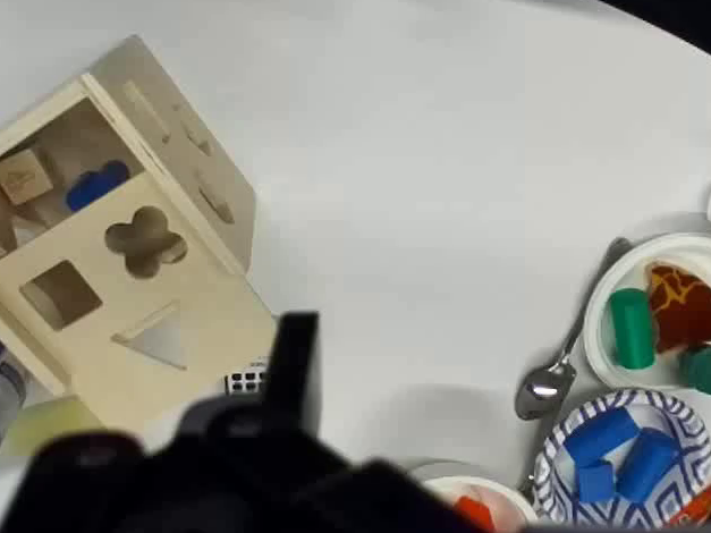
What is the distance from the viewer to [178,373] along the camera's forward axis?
517 mm

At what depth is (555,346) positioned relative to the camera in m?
0.682

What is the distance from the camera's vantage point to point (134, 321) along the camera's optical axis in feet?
1.647

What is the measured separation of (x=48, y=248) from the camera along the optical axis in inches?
18.85

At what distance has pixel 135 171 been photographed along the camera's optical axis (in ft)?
1.882

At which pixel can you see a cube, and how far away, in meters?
[595,482], 0.711 meters

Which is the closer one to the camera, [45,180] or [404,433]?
[45,180]

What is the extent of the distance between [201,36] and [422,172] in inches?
7.23

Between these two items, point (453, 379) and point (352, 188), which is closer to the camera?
point (352, 188)

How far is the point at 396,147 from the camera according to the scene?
1.990 ft

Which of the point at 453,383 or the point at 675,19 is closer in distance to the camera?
the point at 453,383

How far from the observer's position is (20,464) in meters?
0.561

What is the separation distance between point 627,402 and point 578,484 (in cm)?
8.6

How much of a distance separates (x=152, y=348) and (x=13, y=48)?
8.85 inches

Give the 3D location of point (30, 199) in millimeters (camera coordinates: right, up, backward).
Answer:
(-216, 45, -561)

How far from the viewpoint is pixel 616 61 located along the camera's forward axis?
0.595 meters

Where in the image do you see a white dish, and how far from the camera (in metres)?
(599, 339), 0.674 metres

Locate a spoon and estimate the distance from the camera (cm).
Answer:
(549,388), 69.2 cm

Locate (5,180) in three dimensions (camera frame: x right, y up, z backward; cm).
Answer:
(-22.6, 5.5, -54.5)

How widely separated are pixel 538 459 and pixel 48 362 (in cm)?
40.9

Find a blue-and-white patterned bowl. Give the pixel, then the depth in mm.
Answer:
(682, 420), 701 mm
